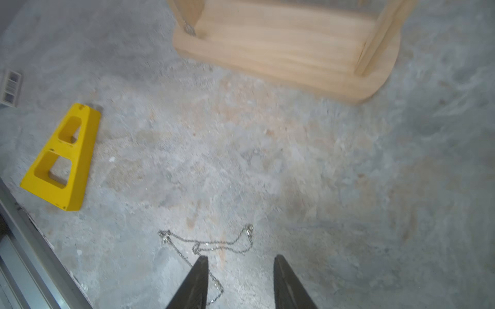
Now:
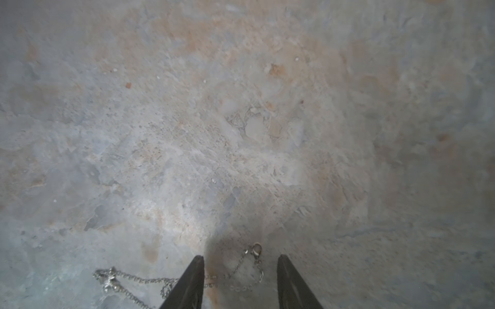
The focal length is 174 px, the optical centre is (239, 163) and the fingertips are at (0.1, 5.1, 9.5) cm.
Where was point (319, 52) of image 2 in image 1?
[292, 125]
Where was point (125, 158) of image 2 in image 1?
[186, 170]
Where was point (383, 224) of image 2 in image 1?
[325, 223]
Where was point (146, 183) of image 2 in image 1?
[194, 184]
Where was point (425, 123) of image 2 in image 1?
[350, 166]
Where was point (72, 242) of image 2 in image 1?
[150, 212]
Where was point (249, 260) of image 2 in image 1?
[244, 235]
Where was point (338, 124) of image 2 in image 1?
[301, 163]
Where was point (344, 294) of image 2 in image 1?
[300, 265]
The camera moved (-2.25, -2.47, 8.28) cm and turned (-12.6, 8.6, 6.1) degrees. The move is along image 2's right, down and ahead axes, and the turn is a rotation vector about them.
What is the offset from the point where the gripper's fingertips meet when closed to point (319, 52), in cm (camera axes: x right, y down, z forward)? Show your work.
In image 1: (292, 125)
Lens distortion: small
With the camera's turn undone = (292, 125) rotated by (12.6, -8.6, -6.1) degrees = (261, 80)
Disparity in x = 261 − 319 = -58 px
Pixels from centre = 261 − 239 = 22 px
Depth = (focal length × move right − pixels from centre × move ahead) ÷ disparity = (174 × (-2.25) − 22 × 8.28) ÷ (-58) = (-391.5 − 182.16) ÷ (-58) = -573.66 ÷ (-58) = 9.9 cm
Right of the camera ≈ 4.5 cm
Down from the camera ≈ -5.9 cm
From the fingertips = (right, down, depth) − fingertips = (4.5, -5.9, 9.9) − (0.1, 5.1, 9.5) = (4.4, -11.0, 0.4) cm
Would closing now pinch that exact spot? no
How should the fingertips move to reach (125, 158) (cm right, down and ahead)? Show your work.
In image 1: (186, 170)
Lens distortion: small
With the camera's turn undone = (186, 170) rotated by (12.6, -8.6, -6.1) degrees = (154, 138)
Disparity in x = 154 − 125 = 29 px
Pixels from centre = 154 − 239 = -85 px
Depth = (focal length × move right − pixels from centre × move ahead) ÷ disparity = (174 × (-2.25) − (-85) × 8.28) ÷ 29 = (-391.5 − (-703.8)) ÷ 29 = 312.3 ÷ 29 = 10.8 cm
Right of the camera = (x − centre x) × depth ÷ focal length = (125 − 239) × 10.8 ÷ 174 = -7.1 cm
Down from the camera = (y − centre y) × depth ÷ focal length = (158 − 163) × 10.8 ÷ 174 = -0.3 cm
From the fingertips = (right, down, depth) − fingertips = (-7.1, -0.3, 10.8) − (0.1, 5.1, 9.5) = (-7.2, -5.4, 1.3) cm
Would closing now pinch that exact spot? no
